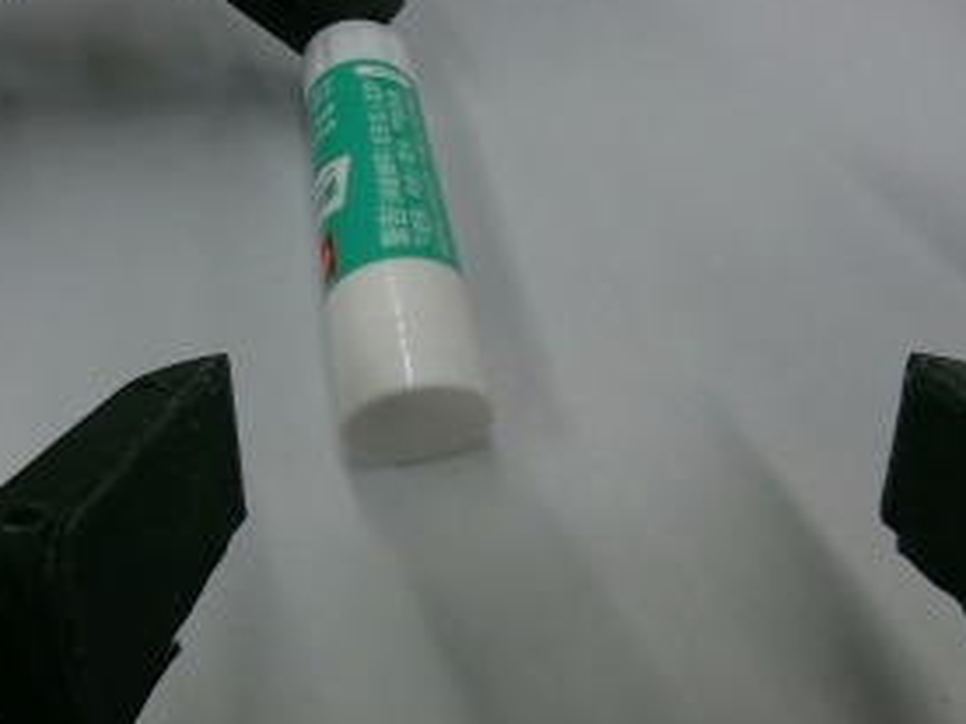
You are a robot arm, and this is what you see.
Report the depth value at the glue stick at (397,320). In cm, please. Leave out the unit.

12.2

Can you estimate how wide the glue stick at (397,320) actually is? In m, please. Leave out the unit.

0.023

